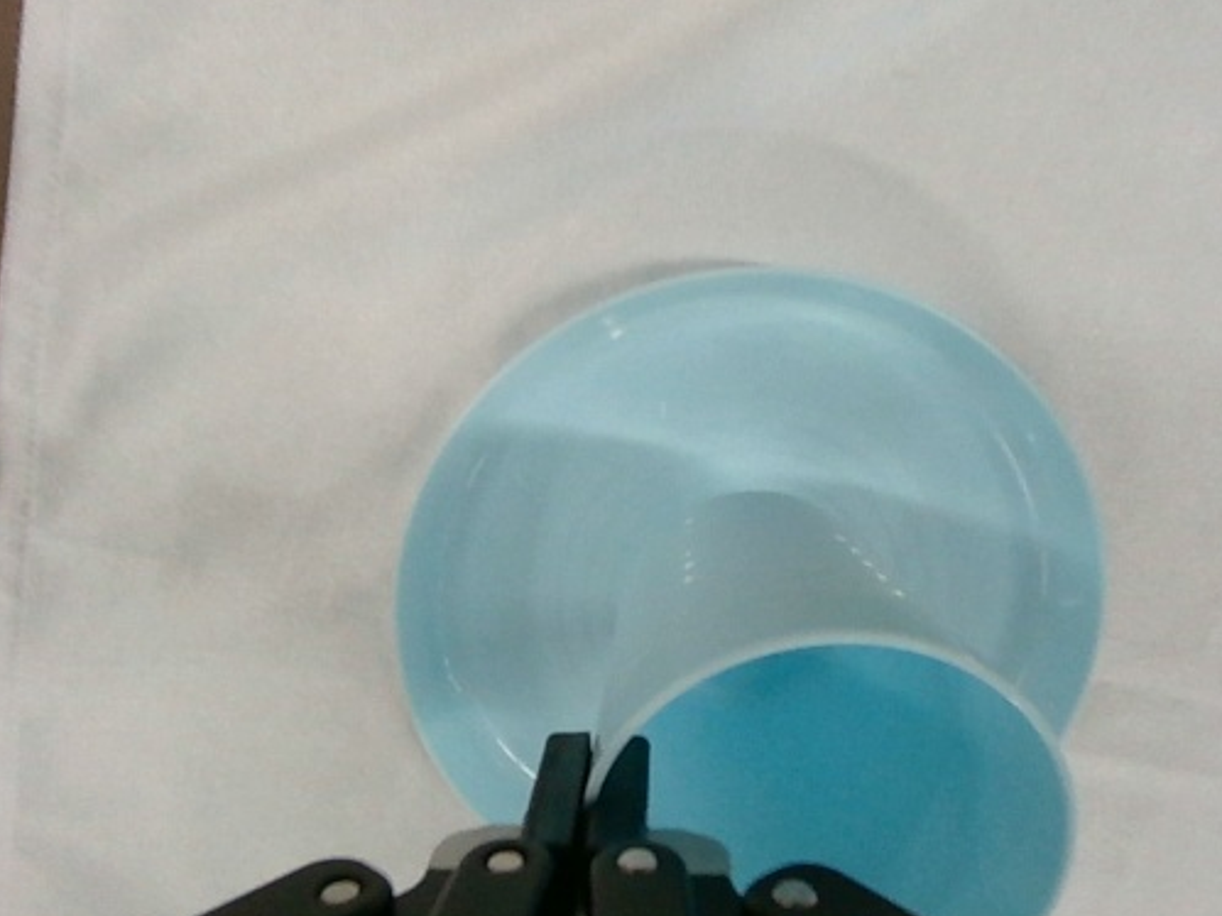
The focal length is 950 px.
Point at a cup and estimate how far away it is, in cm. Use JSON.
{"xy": [757, 520], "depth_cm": 23.5}
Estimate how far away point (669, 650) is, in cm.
16.4
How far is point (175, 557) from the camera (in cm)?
25.8
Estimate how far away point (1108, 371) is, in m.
0.257
